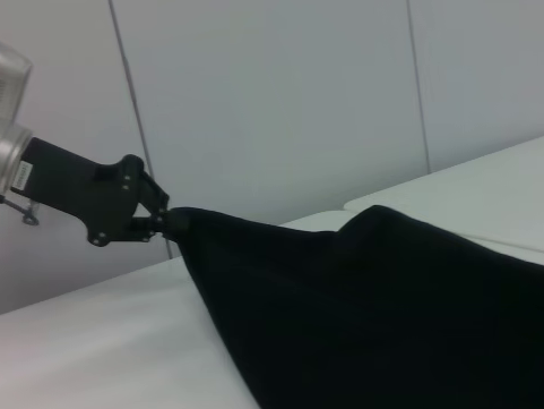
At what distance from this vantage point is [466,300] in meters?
0.501

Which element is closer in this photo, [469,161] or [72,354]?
[72,354]

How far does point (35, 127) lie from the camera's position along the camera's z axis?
758 millimetres

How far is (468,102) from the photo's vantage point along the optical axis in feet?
3.230

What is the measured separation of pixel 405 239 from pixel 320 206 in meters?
0.302

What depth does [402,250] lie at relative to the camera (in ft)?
1.983

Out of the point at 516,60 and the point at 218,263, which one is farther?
the point at 516,60

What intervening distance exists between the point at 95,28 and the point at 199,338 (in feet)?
1.290

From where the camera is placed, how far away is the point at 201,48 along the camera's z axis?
81.7cm

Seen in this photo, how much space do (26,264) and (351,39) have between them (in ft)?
1.582

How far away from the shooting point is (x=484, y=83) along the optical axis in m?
0.989

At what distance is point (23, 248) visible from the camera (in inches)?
30.43

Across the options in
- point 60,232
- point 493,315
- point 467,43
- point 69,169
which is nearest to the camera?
point 493,315

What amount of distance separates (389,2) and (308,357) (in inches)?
23.36

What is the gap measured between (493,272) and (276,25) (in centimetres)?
45.0

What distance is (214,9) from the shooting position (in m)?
0.814

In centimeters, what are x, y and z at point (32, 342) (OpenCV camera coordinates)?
(-20.8, 12.0, 61.4)

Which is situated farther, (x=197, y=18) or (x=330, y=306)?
(x=197, y=18)

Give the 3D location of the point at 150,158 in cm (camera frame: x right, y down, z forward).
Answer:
(-14.2, -5.5, 81.5)

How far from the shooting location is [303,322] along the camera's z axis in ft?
1.675

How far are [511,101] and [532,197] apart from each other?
0.316 metres

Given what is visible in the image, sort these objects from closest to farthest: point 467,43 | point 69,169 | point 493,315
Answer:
point 493,315, point 69,169, point 467,43

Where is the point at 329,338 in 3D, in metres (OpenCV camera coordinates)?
(0.040, 0.093, 0.479)
